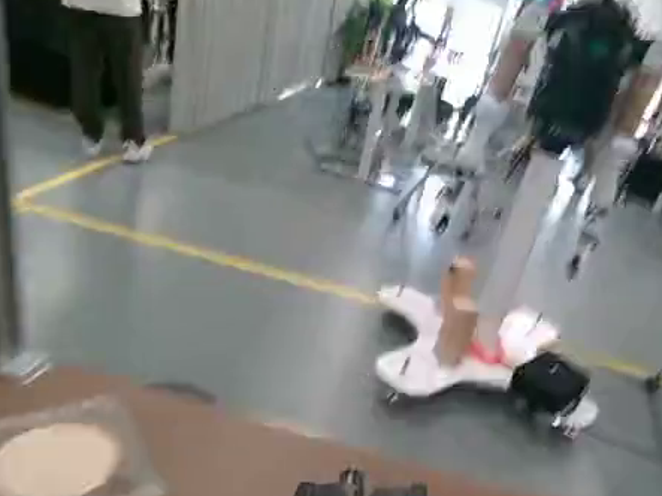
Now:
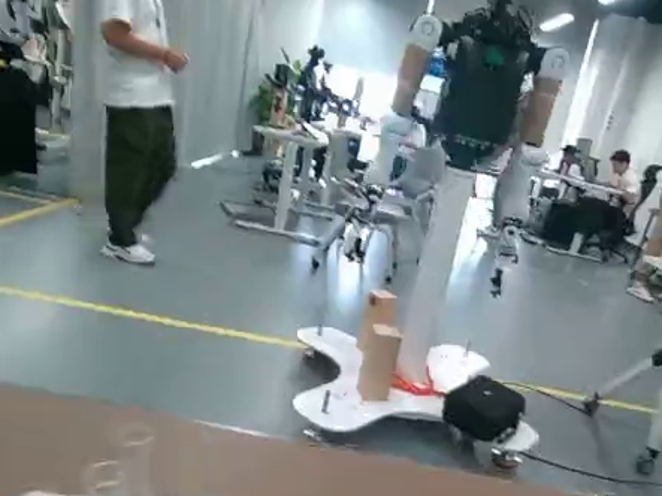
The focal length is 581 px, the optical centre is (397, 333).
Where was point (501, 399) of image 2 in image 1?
[565, 377]
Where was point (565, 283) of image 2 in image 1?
[644, 246]
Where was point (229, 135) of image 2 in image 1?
[316, 65]
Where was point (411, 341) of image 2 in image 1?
[487, 314]
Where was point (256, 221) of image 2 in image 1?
[340, 165]
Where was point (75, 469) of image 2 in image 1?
[270, 485]
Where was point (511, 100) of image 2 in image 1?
[611, 91]
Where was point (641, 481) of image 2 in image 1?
out of view
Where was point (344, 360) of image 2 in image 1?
[422, 322]
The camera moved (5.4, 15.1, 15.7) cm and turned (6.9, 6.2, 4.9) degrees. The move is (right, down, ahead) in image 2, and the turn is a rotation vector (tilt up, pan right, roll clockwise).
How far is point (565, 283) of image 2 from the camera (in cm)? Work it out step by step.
Same point in image 1: (644, 246)
Lens distortion: small
With the camera's turn undone = (644, 246) rotated by (-6.9, -6.2, -4.9) degrees = (565, 301)
Shift in y = 301 - 283 = 18 px
Pixels from centre = 301 - 333 = -32 px
Depth = (focal length * move down - pixels from centre * move ahead) / shift = (581 * 15.1 - (-32) * 15.7) / 18 = (8773.1 - (-502.4)) / 18 = 9275.5 / 18 = 515.3 cm
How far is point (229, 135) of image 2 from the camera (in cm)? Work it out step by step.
Same point in image 1: (316, 65)
Lens distortion: small
With the camera's turn undone = (316, 65) rotated by (-6.9, -6.2, -4.9) degrees = (237, 151)
Shift in y = 151 - 135 = 16 px
Pixels from centre = 151 - 333 = -182 px
Depth = (focal length * move down - pixels from centre * move ahead) / shift = (581 * 15.1 - (-182) * 15.7) / 16 = (8773.1 - (-2857.4)) / 16 = 11630.5 / 16 = 726.9 cm
